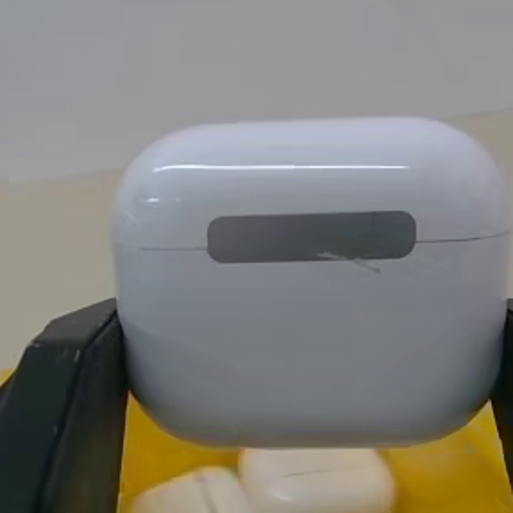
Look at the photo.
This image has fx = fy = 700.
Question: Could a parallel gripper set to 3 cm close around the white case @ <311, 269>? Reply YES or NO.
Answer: NO.

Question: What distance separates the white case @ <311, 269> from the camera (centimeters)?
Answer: Approximately 8.2 cm.

